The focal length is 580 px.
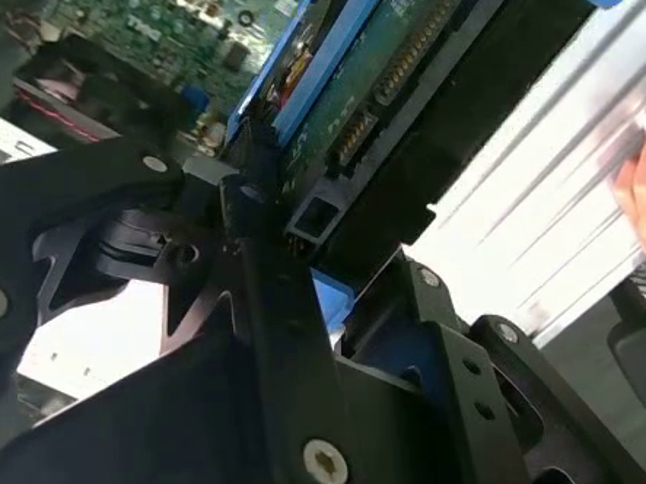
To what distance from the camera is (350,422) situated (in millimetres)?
72

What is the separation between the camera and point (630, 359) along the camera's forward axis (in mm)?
677

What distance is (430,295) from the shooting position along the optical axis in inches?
4.71

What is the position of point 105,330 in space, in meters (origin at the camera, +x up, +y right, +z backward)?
(-0.094, -0.231, -0.604)

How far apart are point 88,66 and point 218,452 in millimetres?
341

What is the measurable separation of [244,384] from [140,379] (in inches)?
0.50

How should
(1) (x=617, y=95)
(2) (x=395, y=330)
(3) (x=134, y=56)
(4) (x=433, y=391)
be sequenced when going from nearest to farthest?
1. (4) (x=433, y=391)
2. (2) (x=395, y=330)
3. (3) (x=134, y=56)
4. (1) (x=617, y=95)

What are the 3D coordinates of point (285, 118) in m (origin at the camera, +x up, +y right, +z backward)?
(0.032, -0.010, -0.149)

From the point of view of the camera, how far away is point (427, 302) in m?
0.116

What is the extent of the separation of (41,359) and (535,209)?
1.755 feet

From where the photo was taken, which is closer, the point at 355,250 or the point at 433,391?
the point at 433,391

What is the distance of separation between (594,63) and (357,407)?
0.447m

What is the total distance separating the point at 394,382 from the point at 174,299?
43mm

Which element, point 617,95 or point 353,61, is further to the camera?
point 617,95

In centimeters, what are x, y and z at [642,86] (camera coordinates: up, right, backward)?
(12.0, 24.6, -46.0)

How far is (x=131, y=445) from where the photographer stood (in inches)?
2.47

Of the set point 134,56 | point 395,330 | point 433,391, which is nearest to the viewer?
point 433,391

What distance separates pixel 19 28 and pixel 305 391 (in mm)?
372

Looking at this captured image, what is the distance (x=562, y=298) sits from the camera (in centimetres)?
57.7

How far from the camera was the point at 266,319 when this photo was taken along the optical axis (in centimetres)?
7.9

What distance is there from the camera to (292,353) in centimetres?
7.7

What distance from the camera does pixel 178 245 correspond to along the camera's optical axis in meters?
0.106

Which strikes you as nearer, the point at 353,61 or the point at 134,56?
the point at 353,61
